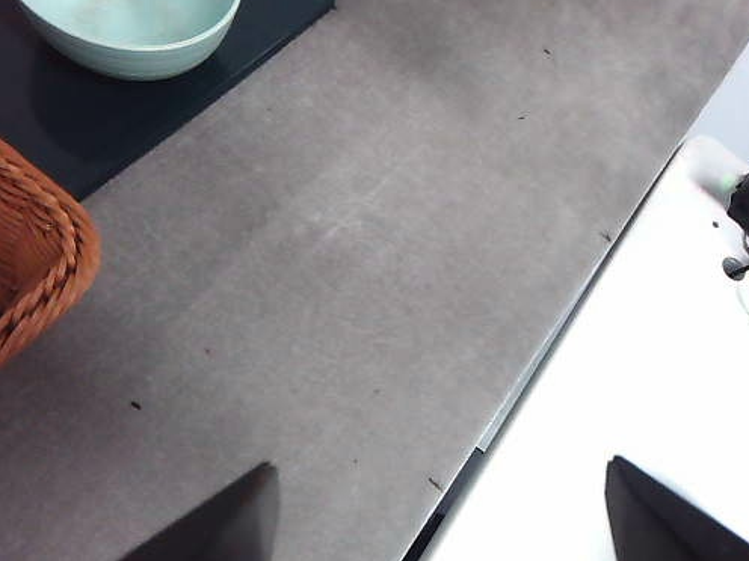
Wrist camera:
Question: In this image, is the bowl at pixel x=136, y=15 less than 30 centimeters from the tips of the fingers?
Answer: No.

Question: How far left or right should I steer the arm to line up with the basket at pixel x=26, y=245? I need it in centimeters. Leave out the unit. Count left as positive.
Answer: +19

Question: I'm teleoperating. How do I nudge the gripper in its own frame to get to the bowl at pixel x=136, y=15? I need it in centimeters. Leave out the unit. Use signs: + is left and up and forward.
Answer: +19, +9, +35

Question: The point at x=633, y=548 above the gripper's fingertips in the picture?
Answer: No.

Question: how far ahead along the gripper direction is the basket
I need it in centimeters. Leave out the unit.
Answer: 20

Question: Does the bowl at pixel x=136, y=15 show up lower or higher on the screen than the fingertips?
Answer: Higher.

